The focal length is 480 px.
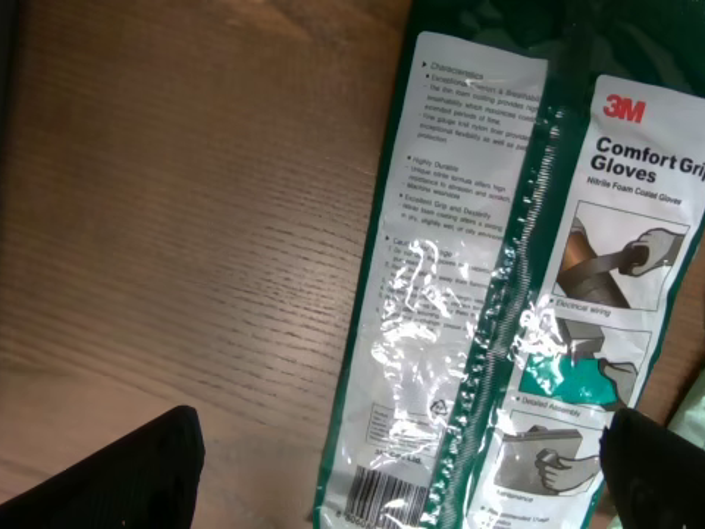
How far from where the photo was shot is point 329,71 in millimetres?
194

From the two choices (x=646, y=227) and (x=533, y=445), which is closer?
(x=646, y=227)

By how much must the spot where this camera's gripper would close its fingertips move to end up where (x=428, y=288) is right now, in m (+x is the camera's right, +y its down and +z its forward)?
(0.023, -0.024, 0.102)

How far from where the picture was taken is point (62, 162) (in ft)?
0.73

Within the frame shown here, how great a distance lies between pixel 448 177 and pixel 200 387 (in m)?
0.16

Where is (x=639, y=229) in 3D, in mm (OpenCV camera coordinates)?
(113, -14, 177)

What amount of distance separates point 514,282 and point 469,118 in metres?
0.07

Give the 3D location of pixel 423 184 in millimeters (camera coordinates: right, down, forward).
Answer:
(28, -32, 187)

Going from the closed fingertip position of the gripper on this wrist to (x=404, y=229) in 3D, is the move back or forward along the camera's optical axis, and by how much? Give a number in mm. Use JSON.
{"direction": "forward", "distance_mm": 99}

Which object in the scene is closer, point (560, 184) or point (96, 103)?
point (560, 184)

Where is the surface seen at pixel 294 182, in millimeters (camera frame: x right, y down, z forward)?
(-24, -35, 209)

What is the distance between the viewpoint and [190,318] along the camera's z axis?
9.20 inches

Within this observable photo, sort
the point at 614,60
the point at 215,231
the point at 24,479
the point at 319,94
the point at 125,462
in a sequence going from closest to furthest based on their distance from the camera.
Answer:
the point at 125,462 < the point at 614,60 < the point at 319,94 < the point at 215,231 < the point at 24,479

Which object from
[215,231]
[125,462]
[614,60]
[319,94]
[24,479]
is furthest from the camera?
[24,479]

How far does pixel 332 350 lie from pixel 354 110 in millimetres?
109

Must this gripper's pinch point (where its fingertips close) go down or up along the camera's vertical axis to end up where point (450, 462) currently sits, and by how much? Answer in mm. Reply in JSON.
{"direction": "down", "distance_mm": 57}

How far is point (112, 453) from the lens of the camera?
0.08 metres

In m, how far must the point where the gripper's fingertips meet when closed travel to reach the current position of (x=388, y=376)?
0.12

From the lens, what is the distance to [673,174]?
17.2 cm

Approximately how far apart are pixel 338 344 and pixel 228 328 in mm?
53

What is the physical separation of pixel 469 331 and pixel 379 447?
0.238 feet

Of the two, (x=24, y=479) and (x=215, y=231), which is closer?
(x=215, y=231)

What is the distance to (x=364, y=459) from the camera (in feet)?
0.74

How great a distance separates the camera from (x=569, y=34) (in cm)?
16.8

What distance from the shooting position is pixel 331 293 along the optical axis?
0.722 feet

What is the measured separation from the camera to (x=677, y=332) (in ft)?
0.66

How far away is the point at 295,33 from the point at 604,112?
12.4 cm
